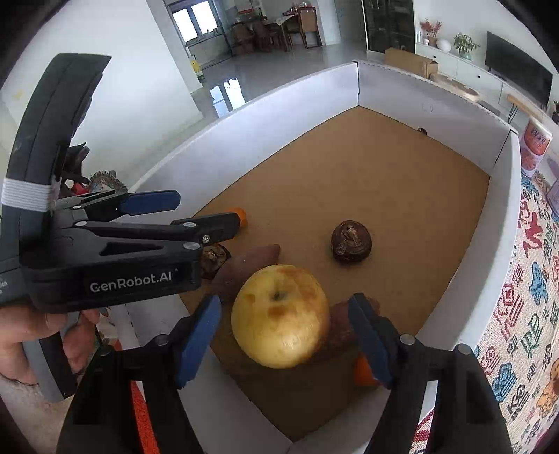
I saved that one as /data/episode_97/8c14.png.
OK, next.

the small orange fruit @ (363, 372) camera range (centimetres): 13.4
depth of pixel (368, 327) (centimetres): 8.0
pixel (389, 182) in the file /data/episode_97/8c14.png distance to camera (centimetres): 24.2
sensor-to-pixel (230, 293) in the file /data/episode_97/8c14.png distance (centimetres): 18.0
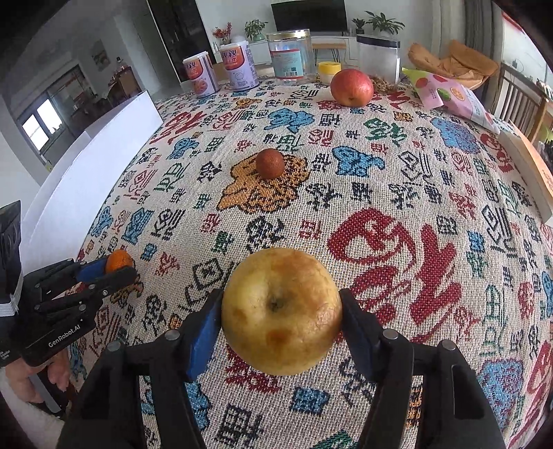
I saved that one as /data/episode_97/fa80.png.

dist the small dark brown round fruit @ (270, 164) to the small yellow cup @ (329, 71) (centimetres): 30.1
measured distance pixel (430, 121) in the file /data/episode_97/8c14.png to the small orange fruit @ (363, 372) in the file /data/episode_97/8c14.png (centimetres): 36.5
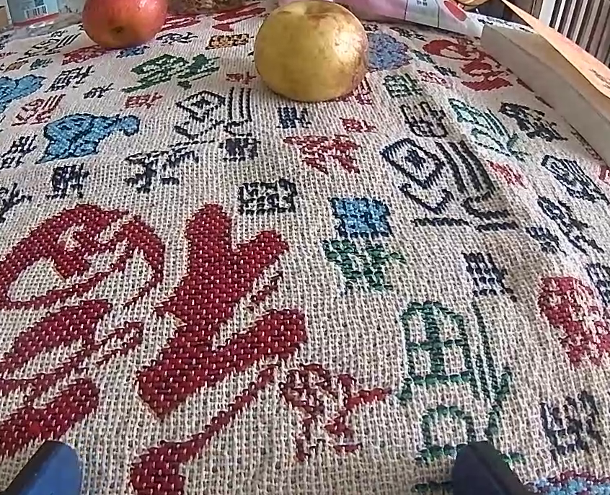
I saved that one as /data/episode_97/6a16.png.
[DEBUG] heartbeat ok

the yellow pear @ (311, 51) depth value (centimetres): 21.8
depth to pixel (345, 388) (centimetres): 12.1
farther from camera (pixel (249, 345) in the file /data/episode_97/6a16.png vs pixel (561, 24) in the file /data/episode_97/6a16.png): pixel (561, 24) in the file /data/episode_97/6a16.png
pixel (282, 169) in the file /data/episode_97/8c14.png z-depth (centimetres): 28.7
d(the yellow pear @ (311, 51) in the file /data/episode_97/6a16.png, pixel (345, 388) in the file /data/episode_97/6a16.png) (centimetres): 17.3
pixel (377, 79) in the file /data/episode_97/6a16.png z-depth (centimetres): 27.5
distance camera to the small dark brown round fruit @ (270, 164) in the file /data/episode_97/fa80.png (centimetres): 19.6
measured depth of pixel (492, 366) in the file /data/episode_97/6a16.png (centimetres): 12.9
